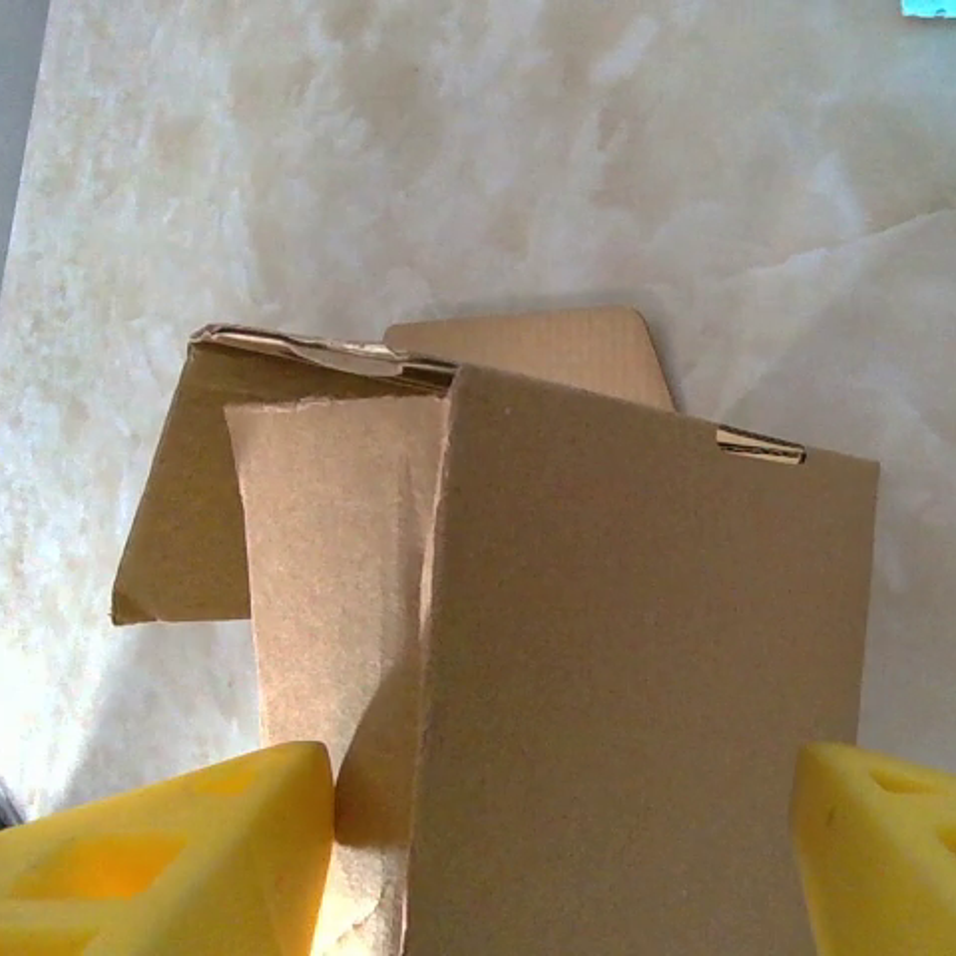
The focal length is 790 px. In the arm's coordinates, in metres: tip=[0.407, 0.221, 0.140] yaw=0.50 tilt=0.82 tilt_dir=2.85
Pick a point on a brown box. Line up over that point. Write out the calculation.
Brown box: pixel (558, 612)
Where the gripper would land: (567, 782)
Offset right in the image: about 0.002 m
Offset up in the image: about 0.021 m
Image right, in the arm's axes = (cos(yaw), sin(yaw)) = (cos(0.50), sin(0.50)) = (0.878, 0.479)
Image up, in the arm's axes = (-sin(yaw), cos(yaw)) = (-0.479, 0.878)
Move = offset right * image right + offset up * image up = 0.002 * (0.878, 0.479) + 0.021 * (-0.479, 0.878) = (-0.008, 0.019) m
Target = tip + move = (0.407, 0.221) + (-0.008, 0.019) = (0.399, 0.240) m
Length of the move = sqrt((-0.008)^2 + 0.019^2) = 0.021 m
Already lined up (within 0.02 m)? 0.021 >= 0.02, so no
